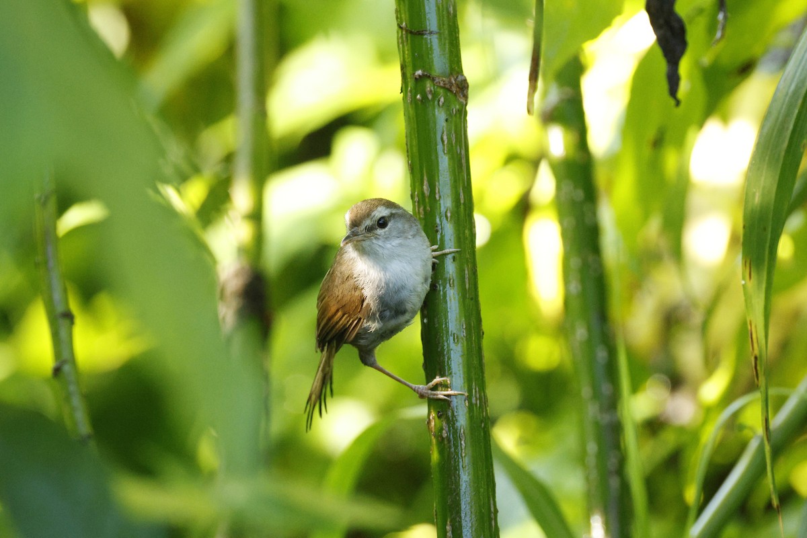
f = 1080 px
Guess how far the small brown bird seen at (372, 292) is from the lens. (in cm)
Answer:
46.3
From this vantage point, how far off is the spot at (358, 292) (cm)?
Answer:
46.4
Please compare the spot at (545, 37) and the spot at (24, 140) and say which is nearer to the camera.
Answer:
spot at (24, 140)
